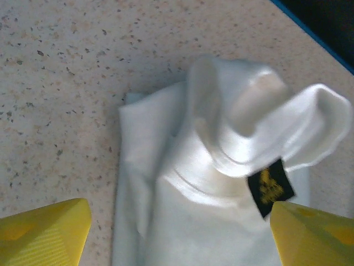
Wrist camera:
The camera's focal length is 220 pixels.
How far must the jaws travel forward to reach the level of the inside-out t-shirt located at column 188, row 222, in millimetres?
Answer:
35 millimetres
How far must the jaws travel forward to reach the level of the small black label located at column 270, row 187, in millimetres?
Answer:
49 millimetres
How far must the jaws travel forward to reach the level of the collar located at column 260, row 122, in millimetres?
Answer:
62 millimetres
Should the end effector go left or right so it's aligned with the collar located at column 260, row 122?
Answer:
right
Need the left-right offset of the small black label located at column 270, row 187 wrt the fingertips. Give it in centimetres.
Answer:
right: 6.3 centimetres
